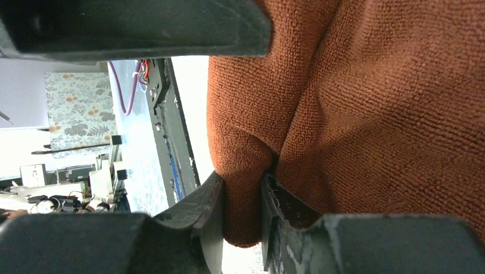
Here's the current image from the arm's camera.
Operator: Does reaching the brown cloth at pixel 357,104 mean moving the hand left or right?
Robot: right
